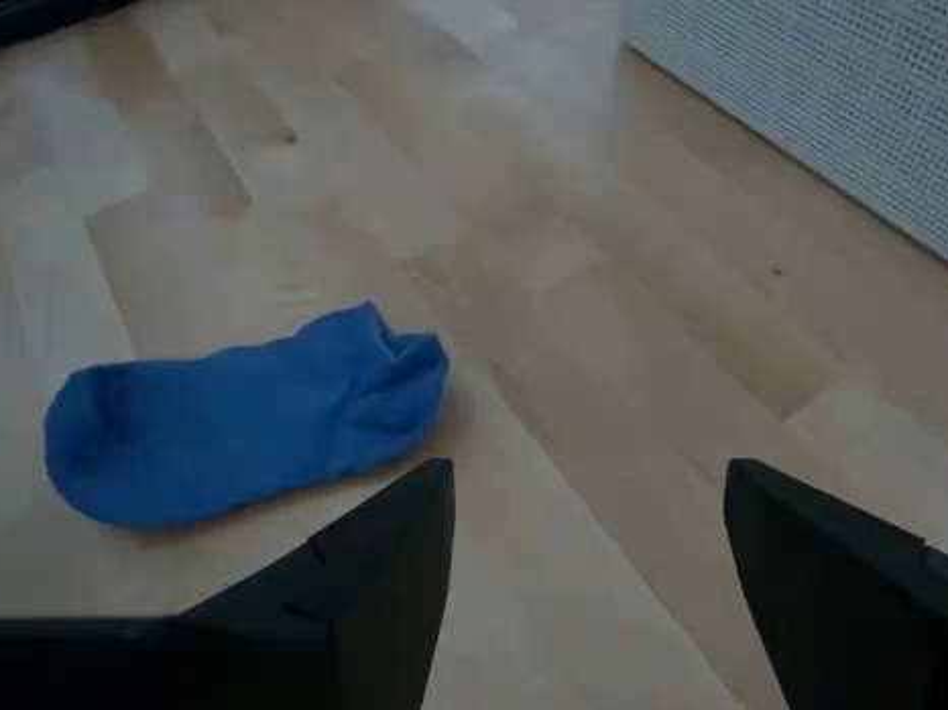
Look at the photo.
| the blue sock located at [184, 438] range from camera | 27.9cm |
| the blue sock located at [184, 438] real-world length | 16.6cm |
